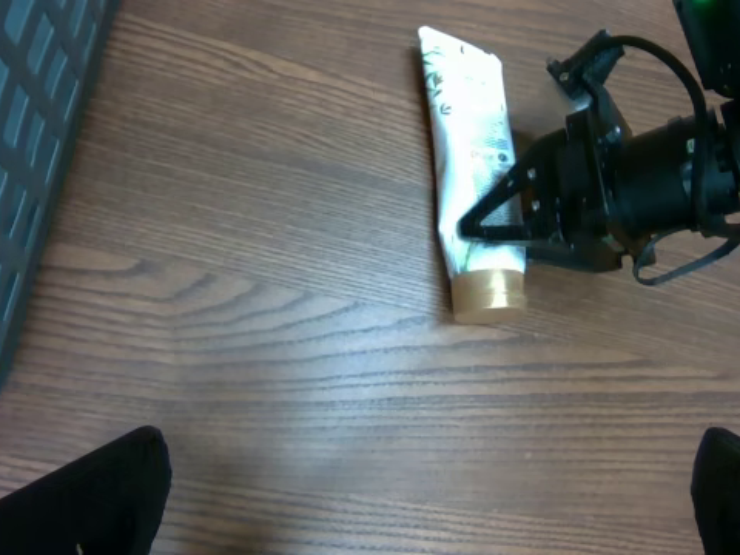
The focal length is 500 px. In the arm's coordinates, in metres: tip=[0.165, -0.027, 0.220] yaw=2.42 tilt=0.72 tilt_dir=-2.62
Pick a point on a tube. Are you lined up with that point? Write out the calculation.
Tube: pixel (463, 70)
Where the gripper would land if it went straight down: (319, 407)
Offset right in the picture ≈ 0.084 m
Offset up in the picture ≈ 0.234 m
Picture right, in the arm's axes = (cos(yaw), sin(yaw)) = (cos(2.42), sin(2.42)) = (-0.751, 0.661)
Picture up, in the arm's axes = (-sin(yaw), cos(yaw)) = (-0.661, -0.751)
Move = offset right × picture right + offset up × picture up = 0.084 × (-0.751, 0.661) + 0.234 × (-0.661, -0.751) = (-0.218, -0.120) m
Goal = tip + move = (0.165, -0.027) + (-0.218, -0.120) = (-0.053, -0.147) m
Distance to move = √((-0.218)² + (-0.120)²) = 0.249 m
Lined up (within 0.02 m)? 0.249 ≥ 0.02, so no
